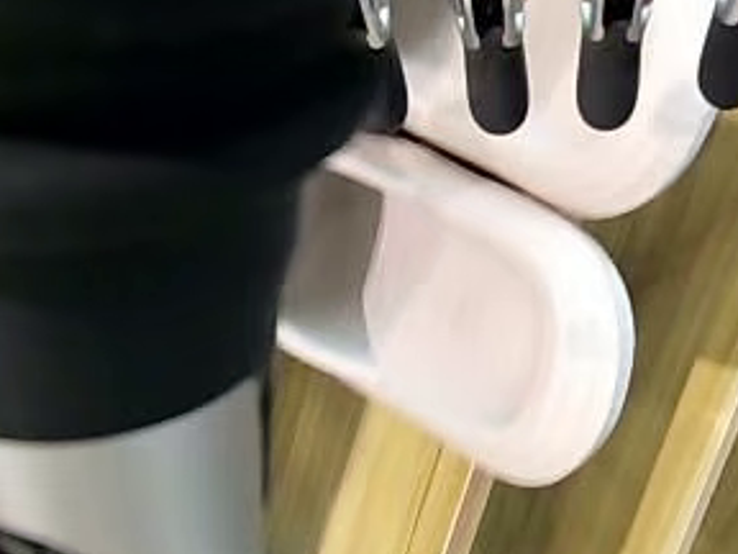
Prompt: The spot at (480, 16) or the spot at (439, 529): which one is farther away from the camera?
Response: spot at (439, 529)

Prompt: The spot at (370, 280) or the spot at (621, 529): which one is farther away from the camera?
Response: spot at (621, 529)

Prompt: The spot at (380, 470) or the spot at (380, 378): which one is farther away from the camera?
Response: spot at (380, 470)

Prompt: Tell me the distance between the camera and the spot at (408, 144). I need it in inches. Just the number.
Response: 12.2

